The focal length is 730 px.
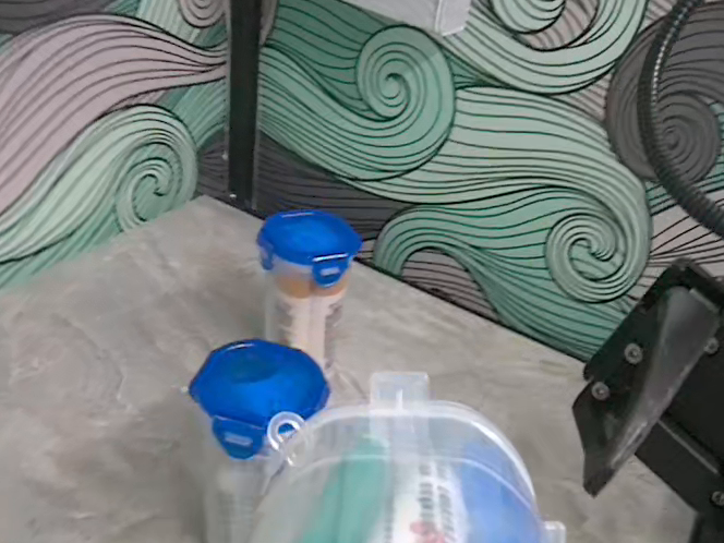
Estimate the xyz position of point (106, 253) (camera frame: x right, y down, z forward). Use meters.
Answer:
(-0.293, -0.015, 0.858)

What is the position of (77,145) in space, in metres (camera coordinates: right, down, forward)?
(-0.309, -0.123, 0.827)

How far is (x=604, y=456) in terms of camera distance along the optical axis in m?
0.27

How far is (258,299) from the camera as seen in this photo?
820 mm

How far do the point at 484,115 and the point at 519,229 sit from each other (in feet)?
0.43

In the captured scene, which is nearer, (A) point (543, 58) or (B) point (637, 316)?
(B) point (637, 316)

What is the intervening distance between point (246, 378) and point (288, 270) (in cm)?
17.3

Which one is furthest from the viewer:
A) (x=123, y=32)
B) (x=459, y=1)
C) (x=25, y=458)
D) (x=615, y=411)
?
(x=123, y=32)

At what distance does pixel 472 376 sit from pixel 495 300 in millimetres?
193

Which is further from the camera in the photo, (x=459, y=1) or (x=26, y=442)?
(x=459, y=1)

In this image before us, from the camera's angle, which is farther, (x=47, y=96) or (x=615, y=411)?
(x=47, y=96)

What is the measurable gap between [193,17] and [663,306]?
0.77 m

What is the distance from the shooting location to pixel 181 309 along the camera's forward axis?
2.573 ft

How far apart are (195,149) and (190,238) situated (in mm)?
134

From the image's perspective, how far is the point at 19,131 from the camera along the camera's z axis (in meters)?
0.76

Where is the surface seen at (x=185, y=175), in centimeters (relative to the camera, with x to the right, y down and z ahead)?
(-22.9, -11.2, 98.4)

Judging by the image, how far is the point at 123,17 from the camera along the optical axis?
2.726 feet

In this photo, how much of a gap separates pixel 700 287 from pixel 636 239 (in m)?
0.57

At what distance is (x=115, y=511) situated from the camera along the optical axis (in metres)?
0.55

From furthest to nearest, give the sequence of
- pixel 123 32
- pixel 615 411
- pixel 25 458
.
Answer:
pixel 123 32
pixel 25 458
pixel 615 411

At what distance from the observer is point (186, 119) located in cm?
95.4

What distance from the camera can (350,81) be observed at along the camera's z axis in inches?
36.89

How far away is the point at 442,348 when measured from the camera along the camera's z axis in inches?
30.91
